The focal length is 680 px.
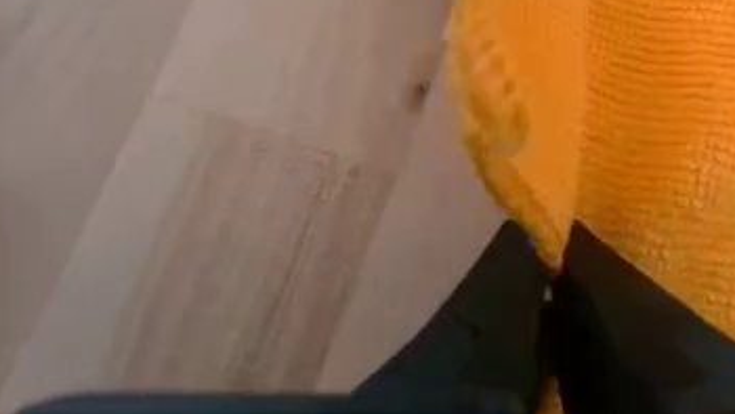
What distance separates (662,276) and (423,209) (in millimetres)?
38

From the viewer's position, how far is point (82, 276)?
0.360ft

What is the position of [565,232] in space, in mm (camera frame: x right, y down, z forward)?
(29, 4, 98)

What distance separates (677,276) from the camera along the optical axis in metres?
0.099

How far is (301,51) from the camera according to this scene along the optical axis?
0.109 meters

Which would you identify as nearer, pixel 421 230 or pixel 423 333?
pixel 423 333

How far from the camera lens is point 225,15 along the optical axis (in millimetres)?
112

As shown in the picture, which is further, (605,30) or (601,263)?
(605,30)

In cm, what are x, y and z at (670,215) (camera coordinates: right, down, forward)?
(4.7, 0.2, 10.1)

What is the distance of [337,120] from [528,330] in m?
0.049

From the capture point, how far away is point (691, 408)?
0.054 meters

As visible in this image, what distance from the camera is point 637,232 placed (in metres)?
0.102

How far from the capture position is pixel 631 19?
108 millimetres

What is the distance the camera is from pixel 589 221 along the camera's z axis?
0.104m

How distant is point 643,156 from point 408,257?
0.041 metres

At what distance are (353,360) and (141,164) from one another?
0.145ft

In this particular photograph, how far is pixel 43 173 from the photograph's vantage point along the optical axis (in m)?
0.114

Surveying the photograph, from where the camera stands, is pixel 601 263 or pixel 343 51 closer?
pixel 601 263

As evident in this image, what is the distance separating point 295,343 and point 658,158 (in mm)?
62

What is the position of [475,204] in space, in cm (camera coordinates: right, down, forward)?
(1.6, 0.0, 10.0)
